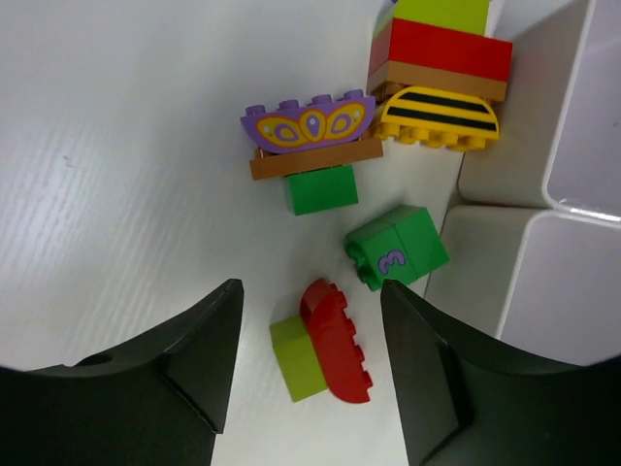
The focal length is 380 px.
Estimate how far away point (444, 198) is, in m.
0.225
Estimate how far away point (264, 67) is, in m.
0.196
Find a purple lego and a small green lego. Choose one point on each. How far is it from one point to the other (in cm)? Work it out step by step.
Purple lego: at (294, 128), depth ≈ 17.3 cm
Small green lego: at (398, 247), depth ≈ 19.0 cm
Gap across the image ≈ 7.4 cm
Depth gap = 19.0 - 17.3 = 1.7 cm
Total distance = √(gap across the image² + depth gap²) = √(7.4² + 1.7²) = 7.6 cm
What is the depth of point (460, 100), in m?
0.186
